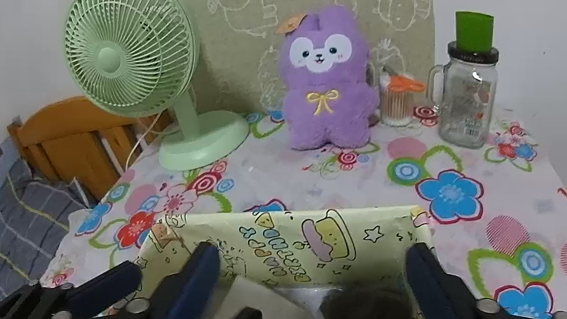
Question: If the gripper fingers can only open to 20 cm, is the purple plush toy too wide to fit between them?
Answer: nope

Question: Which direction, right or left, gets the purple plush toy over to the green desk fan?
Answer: left

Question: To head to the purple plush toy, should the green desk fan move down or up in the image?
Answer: down

